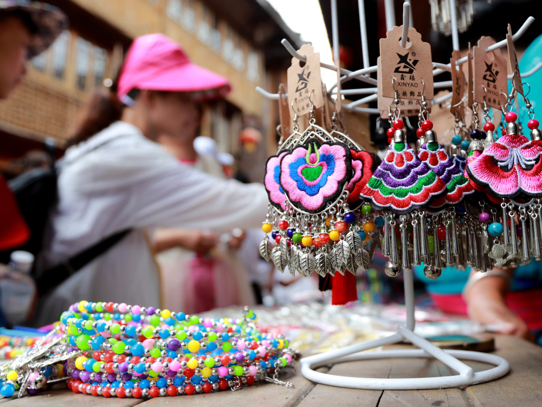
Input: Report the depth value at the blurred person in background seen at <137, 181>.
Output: Approximately 1.5 metres
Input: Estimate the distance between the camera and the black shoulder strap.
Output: Approximately 1.5 metres
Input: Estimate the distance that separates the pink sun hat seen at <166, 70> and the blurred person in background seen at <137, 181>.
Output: Approximately 0.3 metres
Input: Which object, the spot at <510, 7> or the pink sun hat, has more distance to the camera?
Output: The pink sun hat
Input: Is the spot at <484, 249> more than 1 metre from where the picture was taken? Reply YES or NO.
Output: NO
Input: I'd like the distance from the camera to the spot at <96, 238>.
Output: Approximately 1.5 metres
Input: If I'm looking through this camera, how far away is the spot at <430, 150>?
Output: Approximately 0.7 metres
